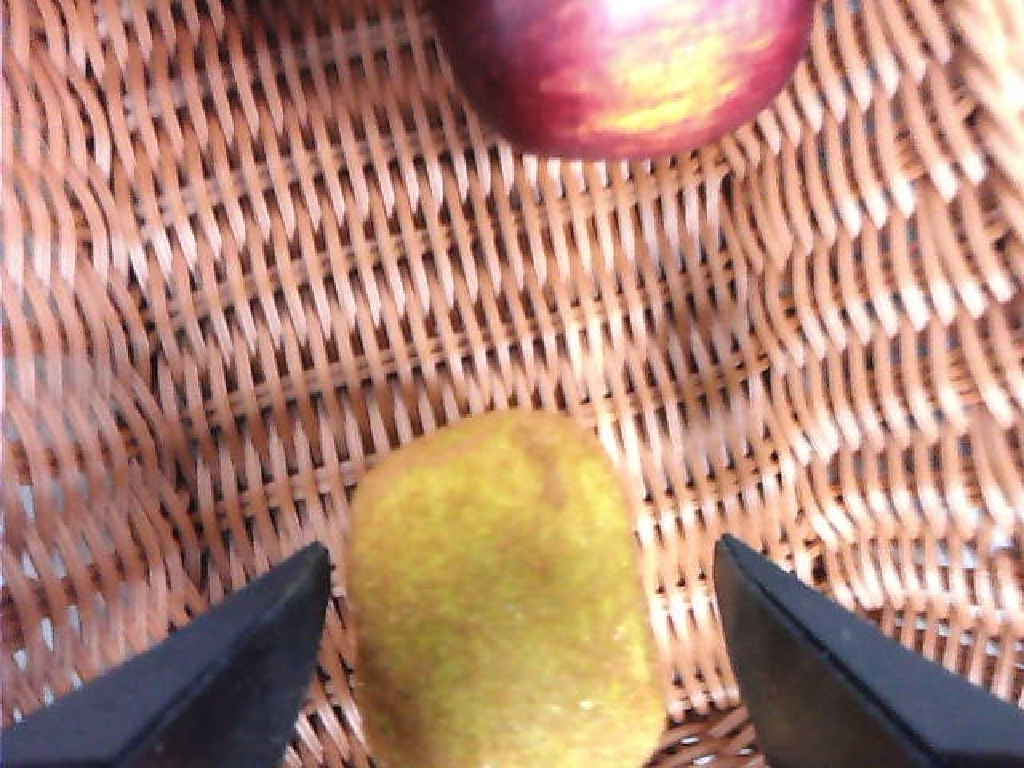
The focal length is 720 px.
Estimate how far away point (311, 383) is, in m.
0.16
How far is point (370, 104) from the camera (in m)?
0.16
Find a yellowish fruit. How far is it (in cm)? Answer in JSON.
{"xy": [504, 594], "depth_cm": 11.1}
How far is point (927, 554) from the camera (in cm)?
14.7
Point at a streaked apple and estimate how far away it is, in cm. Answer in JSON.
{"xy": [624, 66], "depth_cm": 11.6}
